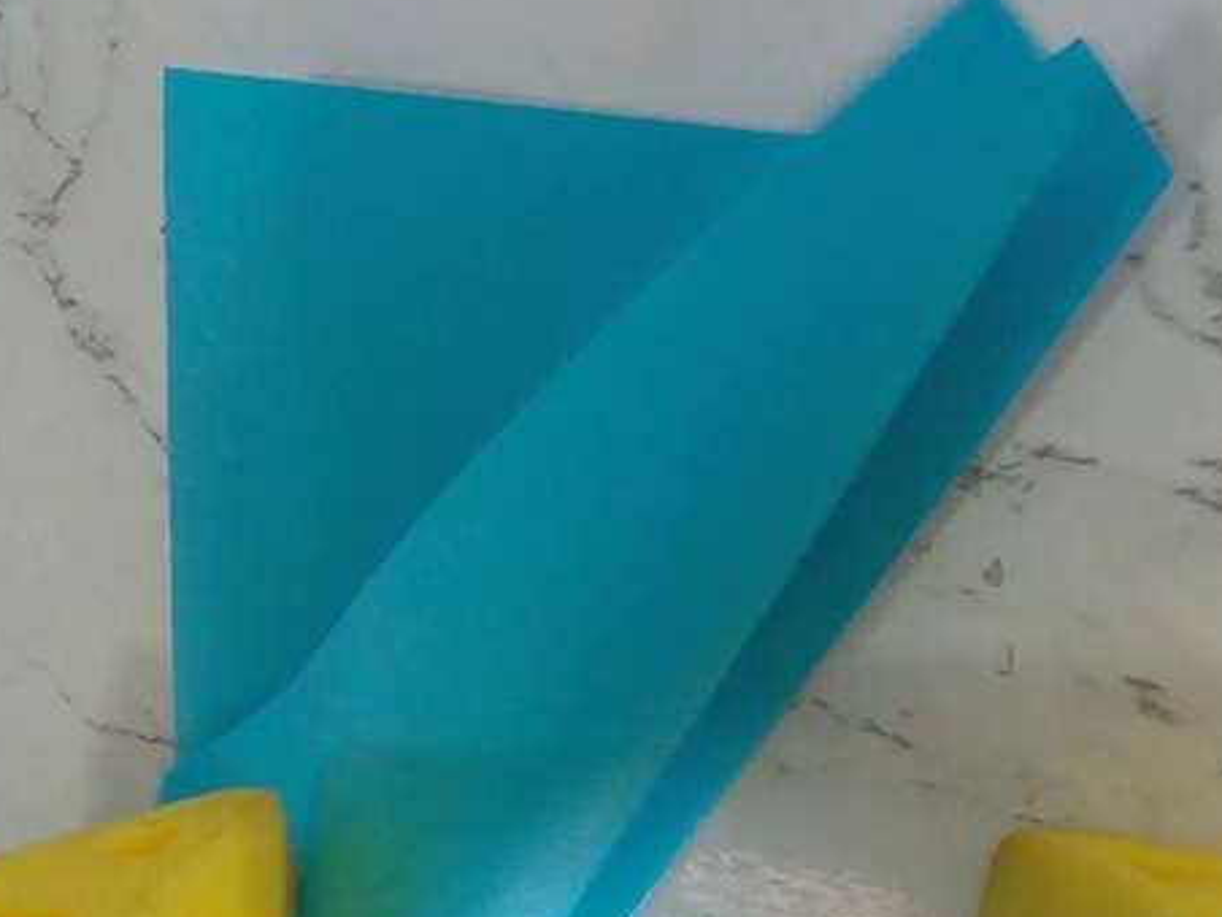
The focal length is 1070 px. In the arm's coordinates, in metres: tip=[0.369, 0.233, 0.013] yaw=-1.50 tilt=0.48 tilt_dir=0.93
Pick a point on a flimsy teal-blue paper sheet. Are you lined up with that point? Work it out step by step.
Flimsy teal-blue paper sheet: pixel (566, 412)
Where the gripper would land: (679, 829)
Offset right in the picture ≈ -0.008 m
Offset up in the picture ≈ 0.039 m
Picture right, in the arm's axes = (cos(yaw), sin(yaw)) = (cos(-1.50), sin(-1.50)) = (0.071, -0.997)
Picture up, in the arm's axes = (-sin(yaw), cos(yaw)) = (0.997, 0.071)
Move = offset right × picture right + offset up × picture up = -0.008 × (0.071, -0.997) + 0.039 × (0.997, 0.071) = (0.038, 0.011) m
New position = tip + move = (0.369, 0.233) + (0.038, 0.011) = (0.407, 0.244) m
Length of the move = √(0.038² + 0.011²) = 0.040 m
Lined up (within 0.02 m)? 0.040 ≥ 0.02, so no
